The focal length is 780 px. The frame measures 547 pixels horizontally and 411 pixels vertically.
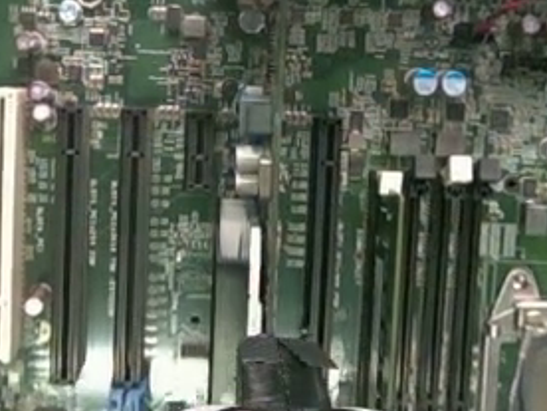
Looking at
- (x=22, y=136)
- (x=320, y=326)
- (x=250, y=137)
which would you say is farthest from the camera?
(x=320, y=326)

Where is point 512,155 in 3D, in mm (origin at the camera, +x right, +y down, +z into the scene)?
(79, -17, 261)

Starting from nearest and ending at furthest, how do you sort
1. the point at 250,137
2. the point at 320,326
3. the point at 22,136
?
1. the point at 250,137
2. the point at 22,136
3. the point at 320,326

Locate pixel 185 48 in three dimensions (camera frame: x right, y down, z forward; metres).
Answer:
(-0.029, -0.051, 0.249)

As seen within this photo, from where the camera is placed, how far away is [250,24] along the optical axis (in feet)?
0.812

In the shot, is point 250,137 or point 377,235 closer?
point 250,137

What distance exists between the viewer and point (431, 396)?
27.1 cm

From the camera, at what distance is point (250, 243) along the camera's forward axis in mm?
194

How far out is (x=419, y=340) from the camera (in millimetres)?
267

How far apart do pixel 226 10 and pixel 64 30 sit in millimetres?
53

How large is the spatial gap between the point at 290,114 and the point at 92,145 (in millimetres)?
65

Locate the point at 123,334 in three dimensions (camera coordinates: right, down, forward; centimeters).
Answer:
(-4.9, 4.2, 26.1)

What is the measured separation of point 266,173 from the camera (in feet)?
0.640

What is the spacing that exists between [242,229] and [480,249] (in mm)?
103

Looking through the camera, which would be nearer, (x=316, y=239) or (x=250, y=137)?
(x=250, y=137)

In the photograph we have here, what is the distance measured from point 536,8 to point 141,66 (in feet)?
0.425

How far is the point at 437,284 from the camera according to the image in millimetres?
265

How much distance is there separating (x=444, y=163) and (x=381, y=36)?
4.6 cm

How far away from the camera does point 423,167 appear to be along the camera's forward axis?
24.5cm

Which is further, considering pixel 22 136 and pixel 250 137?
pixel 22 136

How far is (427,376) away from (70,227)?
0.420 feet

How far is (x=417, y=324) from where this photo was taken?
0.875ft

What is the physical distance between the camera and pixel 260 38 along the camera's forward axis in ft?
0.820
